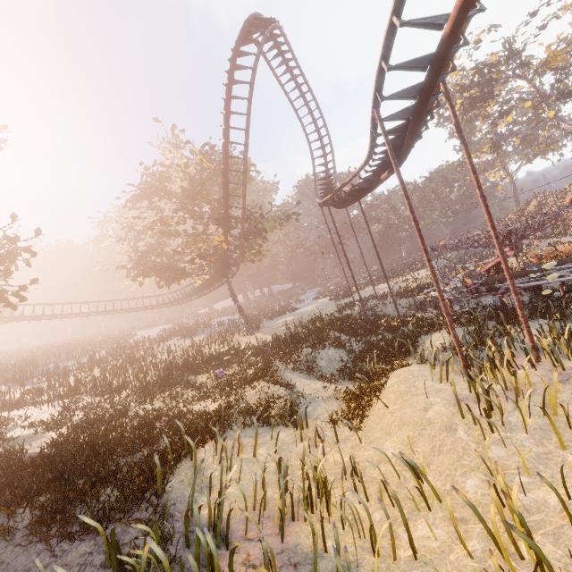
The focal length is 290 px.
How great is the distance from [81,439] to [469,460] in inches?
492

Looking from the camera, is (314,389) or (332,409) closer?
(332,409)

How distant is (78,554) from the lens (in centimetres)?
539

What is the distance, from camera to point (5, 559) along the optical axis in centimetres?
562

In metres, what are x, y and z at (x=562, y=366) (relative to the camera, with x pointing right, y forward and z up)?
(7.53, 7.78, -2.20)

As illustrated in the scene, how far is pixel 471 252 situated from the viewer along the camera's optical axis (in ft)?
140

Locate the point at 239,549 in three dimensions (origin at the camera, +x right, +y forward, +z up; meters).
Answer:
(-0.82, 5.09, -4.69)

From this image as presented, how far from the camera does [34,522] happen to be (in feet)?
20.4

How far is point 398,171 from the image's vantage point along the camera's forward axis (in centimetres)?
923

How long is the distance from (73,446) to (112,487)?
3.79 meters

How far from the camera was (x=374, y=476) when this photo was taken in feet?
22.7

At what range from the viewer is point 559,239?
3064 cm

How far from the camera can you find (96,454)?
942 centimetres

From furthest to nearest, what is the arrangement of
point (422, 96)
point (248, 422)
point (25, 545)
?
point (248, 422) > point (422, 96) > point (25, 545)

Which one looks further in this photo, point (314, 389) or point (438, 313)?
point (438, 313)

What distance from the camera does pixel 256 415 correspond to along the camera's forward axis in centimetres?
1081

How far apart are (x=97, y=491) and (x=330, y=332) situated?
1403 cm

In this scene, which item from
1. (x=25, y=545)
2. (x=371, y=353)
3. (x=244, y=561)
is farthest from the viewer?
(x=371, y=353)

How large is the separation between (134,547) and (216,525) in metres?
1.55

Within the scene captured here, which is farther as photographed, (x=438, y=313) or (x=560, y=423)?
(x=438, y=313)

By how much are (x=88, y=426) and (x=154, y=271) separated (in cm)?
1510

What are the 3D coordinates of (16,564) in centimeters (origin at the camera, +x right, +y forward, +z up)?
(-514, 545, -531)

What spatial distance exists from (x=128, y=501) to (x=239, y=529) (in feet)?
9.76
